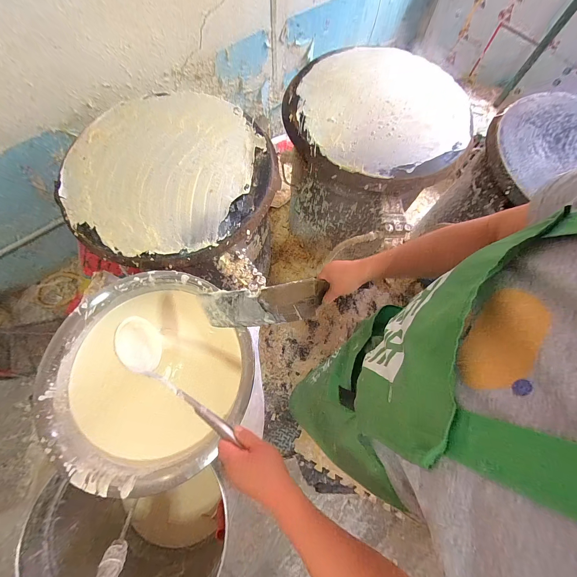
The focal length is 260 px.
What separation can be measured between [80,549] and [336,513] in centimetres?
93.7

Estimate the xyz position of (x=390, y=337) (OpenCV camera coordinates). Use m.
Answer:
(0.135, 0.066, 0.344)

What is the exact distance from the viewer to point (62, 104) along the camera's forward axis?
35.07 inches

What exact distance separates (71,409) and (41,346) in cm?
108.0

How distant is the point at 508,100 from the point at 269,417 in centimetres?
216.5

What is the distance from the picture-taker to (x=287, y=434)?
1.237 metres

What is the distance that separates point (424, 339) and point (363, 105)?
2.990ft

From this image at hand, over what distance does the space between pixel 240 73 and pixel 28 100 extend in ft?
2.682

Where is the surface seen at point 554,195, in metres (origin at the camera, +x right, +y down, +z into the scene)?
(0.288, -0.100, 0.280)

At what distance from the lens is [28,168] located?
98.3cm

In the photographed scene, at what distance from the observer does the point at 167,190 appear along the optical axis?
2.410 feet

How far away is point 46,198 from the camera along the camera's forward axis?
109.5cm

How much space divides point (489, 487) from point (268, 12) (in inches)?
61.01

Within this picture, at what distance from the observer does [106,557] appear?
0.705 m

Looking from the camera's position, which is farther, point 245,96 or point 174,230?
point 245,96

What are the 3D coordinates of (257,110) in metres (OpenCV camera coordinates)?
(-0.166, -0.963, 1.402)

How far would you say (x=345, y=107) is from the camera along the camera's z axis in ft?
2.758

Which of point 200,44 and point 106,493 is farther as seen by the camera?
point 200,44

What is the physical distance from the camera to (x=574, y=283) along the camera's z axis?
17.1 cm

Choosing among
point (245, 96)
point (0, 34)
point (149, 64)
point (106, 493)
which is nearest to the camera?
point (106, 493)

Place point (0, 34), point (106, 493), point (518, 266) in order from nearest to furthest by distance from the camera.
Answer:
point (518, 266)
point (106, 493)
point (0, 34)

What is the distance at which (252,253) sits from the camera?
1.010m

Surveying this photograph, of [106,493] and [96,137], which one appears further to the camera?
[96,137]
